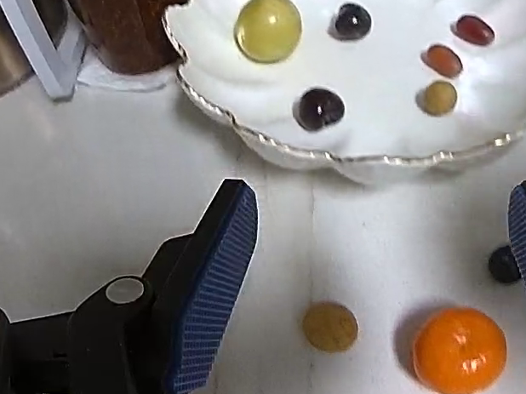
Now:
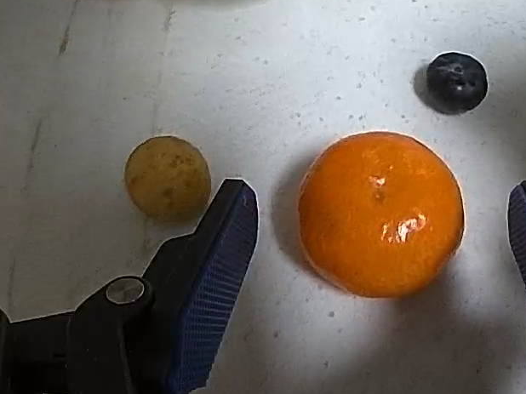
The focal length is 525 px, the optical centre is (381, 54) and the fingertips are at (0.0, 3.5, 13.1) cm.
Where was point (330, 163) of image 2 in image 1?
[434, 329]
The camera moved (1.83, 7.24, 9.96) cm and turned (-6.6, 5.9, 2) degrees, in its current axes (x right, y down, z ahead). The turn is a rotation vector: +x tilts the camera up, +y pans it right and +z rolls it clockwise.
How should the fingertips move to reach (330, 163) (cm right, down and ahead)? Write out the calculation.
Same point in image 1: (434, 329)
Lens distortion: too large to triangulate
Depth ≈ 13.2 cm
Right of the camera = (x - centre x) × depth / focal length = (330 - 381) × 13.2 / 525 = -1.3 cm
Down from the camera = (y - centre y) × depth / focal length = (163 - 54) × 13.2 / 525 = 2.7 cm
From the fingertips = (right, down, depth) - fingertips = (-1.3, 2.7, 13.2) - (0.0, 3.5, 13.1) = (-1.3, -0.8, 0.1) cm
Is that point where the fingertips would close? yes
